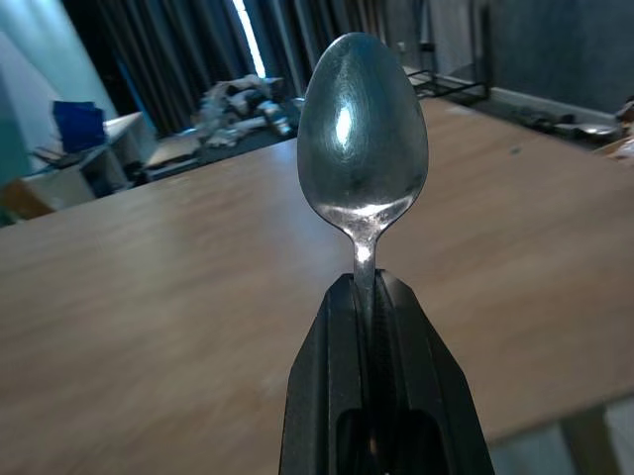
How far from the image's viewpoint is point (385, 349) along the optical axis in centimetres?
8.0

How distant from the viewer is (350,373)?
0.07 m

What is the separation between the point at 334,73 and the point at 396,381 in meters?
0.10

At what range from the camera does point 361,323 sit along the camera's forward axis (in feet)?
0.29

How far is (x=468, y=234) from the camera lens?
1.105 ft

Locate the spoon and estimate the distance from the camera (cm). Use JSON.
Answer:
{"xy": [364, 148], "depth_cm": 12.1}

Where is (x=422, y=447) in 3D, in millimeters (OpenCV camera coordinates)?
(17, 35, 66)

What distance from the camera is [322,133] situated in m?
0.13

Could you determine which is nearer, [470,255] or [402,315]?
[402,315]

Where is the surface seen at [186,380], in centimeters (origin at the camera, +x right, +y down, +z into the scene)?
(-9.0, 10.1, 28.2)

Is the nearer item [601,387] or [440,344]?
[440,344]

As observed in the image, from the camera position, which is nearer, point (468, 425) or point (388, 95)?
point (468, 425)

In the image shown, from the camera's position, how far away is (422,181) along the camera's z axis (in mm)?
131

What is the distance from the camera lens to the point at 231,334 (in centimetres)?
31.3

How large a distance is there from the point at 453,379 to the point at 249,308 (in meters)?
0.28

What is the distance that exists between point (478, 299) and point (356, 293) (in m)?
0.20

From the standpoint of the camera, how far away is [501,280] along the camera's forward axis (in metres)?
0.29

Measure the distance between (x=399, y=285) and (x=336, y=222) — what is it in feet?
0.12
